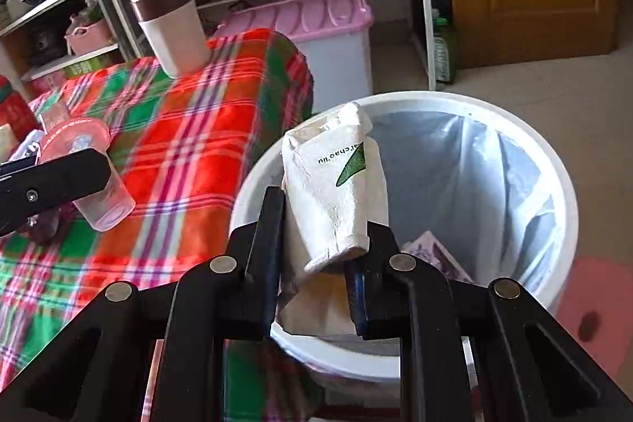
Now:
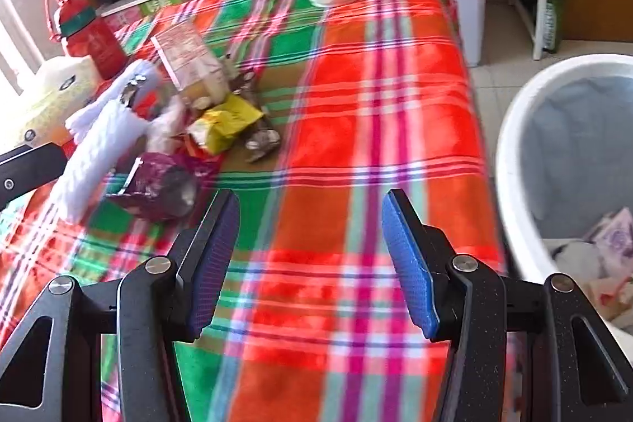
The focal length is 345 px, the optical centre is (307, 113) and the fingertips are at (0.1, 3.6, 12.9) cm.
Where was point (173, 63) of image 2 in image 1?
[50, 134]
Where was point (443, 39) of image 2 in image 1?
[244, 100]
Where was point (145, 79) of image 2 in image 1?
[38, 145]
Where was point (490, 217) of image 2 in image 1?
[223, 237]
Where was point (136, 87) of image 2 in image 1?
[32, 151]
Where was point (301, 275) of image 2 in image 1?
[106, 271]
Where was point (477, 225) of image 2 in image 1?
[209, 242]
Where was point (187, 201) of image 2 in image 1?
[54, 228]
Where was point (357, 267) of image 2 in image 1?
[135, 267]
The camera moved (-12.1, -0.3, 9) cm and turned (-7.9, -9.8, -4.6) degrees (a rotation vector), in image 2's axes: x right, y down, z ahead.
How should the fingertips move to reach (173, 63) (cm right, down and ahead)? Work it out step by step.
Match in image 1: (50, 134)
Lens distortion: too large to triangulate
Depth ≈ 25.5 cm
Right of the camera ≈ -10.6 cm
Down from the camera ≈ -3.9 cm
Offset = (right, down, depth) − fingertips = (-10.6, -3.9, 25.5) − (0.1, 3.6, 12.9) = (-10.7, -7.5, 12.6) cm
Between the fingers? no
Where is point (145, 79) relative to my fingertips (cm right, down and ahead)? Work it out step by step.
Match in image 1: (38, 145)
Lens distortion: too large to triangulate
Depth ≈ 28.7 cm
Right of the camera ≈ -14.7 cm
Down from the camera ≈ -3.0 cm
Offset = (right, down, depth) − fingertips = (-14.7, -3.0, 28.7) − (0.1, 3.6, 12.9) = (-14.8, -6.6, 15.8) cm
Between the fingers? no
